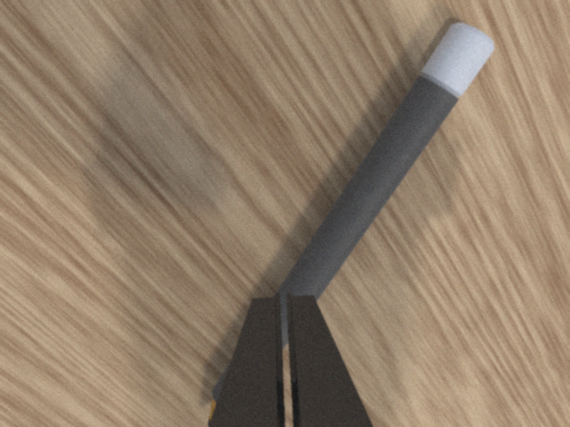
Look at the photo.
Q1. Which object lies further away from the lens, point (44, 382) or the marker seen at (385, 165)?
A1. point (44, 382)

Q2. What's the depth to point (150, 86)? In mm, please. Leave out the unit.
A2. 106

Q3. What distance is point (281, 45) from the camera at? In mm, please. Leave out the unit.
A3. 104

Q4. What depth would a depth sensor at the camera report for point (286, 251)? In mm, please. Leave out the unit.
A4. 127

